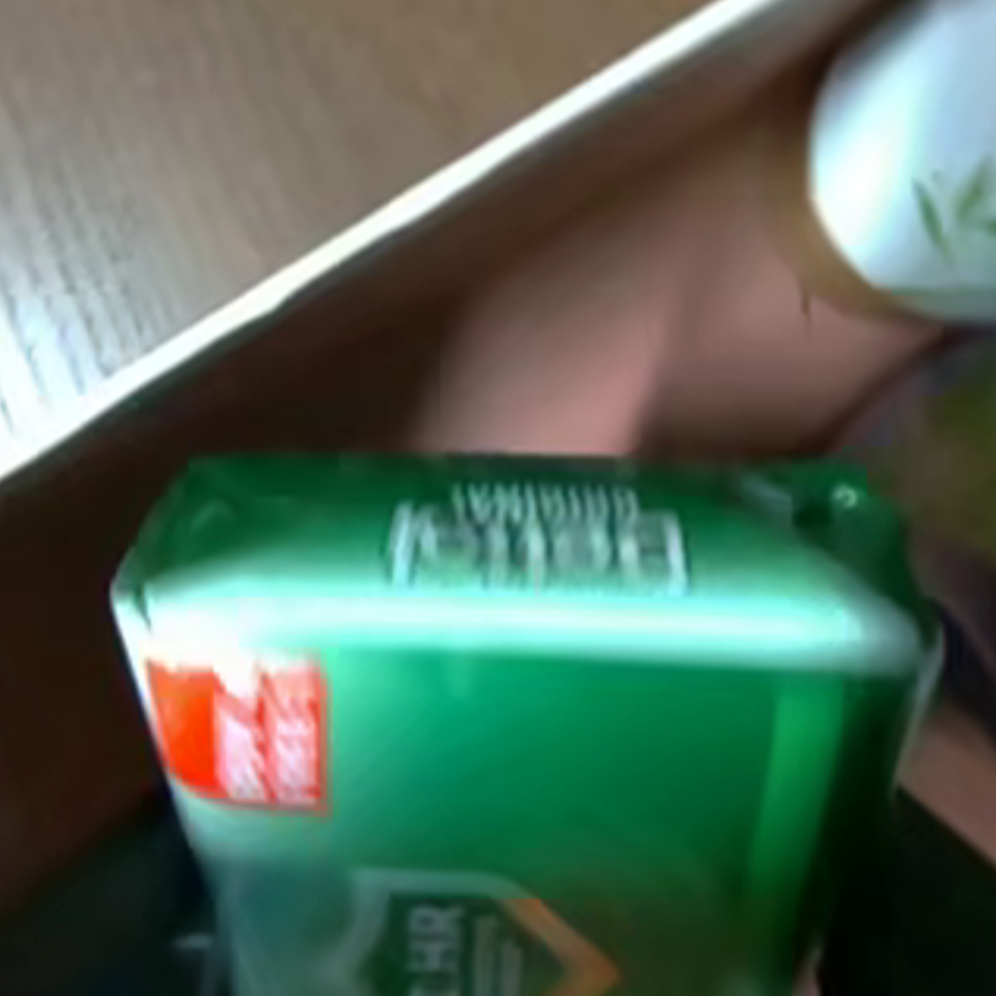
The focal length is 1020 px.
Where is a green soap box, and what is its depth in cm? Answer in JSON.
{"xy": [513, 714], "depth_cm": 6.2}
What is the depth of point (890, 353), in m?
0.18
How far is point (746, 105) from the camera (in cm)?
17.3
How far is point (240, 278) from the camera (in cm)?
17.2
